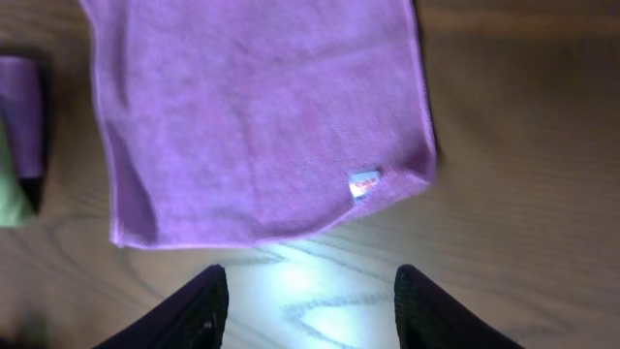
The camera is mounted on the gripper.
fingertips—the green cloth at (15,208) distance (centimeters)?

39.8

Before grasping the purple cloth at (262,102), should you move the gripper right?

no

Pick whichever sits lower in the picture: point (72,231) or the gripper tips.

the gripper tips

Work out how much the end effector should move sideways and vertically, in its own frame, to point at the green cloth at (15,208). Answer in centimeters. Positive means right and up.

-31.7, -10.4

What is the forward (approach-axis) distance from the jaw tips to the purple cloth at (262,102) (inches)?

7.4

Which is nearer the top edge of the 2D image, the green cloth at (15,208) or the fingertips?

the green cloth at (15,208)

